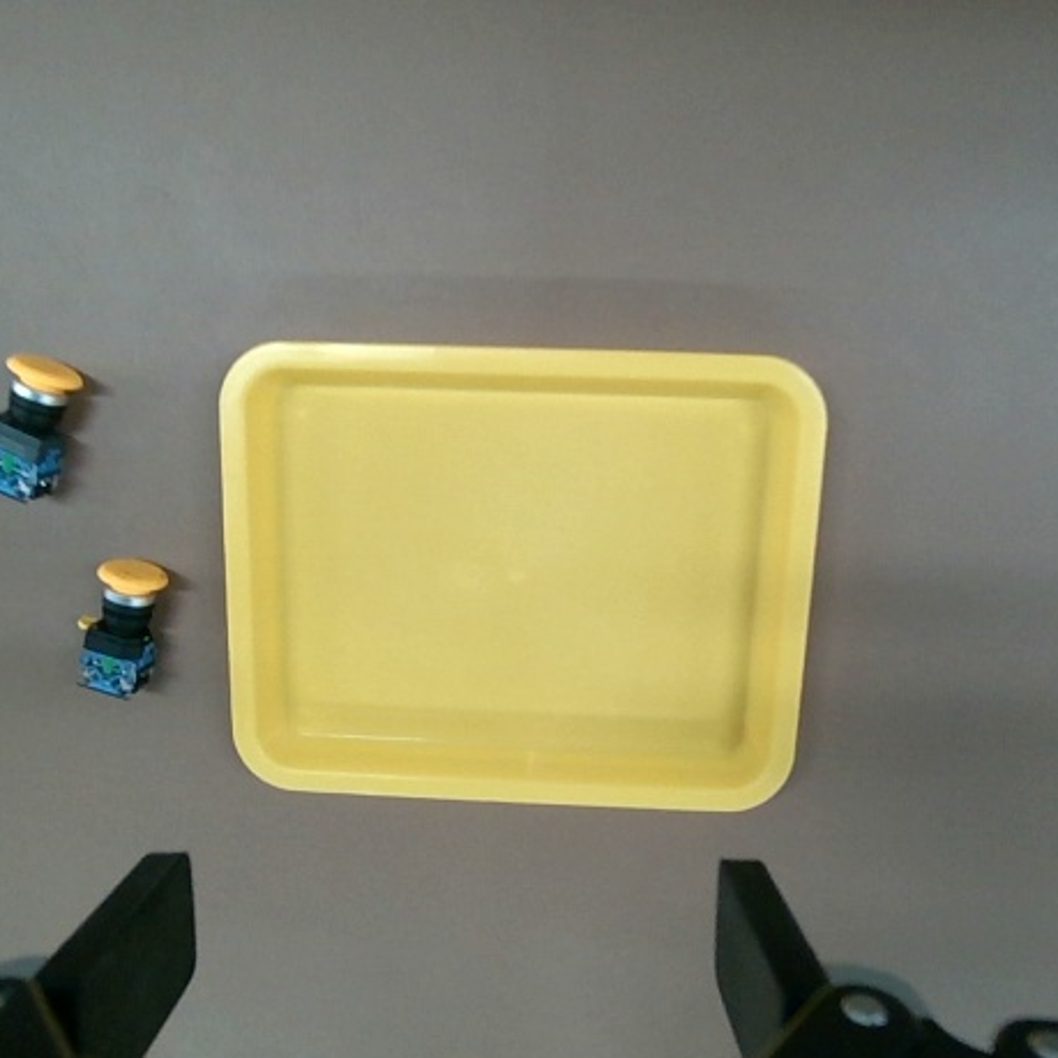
The true width of the yellow tray is 33 centimetres.
From where the picture was taken, the yellow button at [44, 374] is about 49 centimetres away.
The yellow tray has a depth from the camera of 53 centimetres.
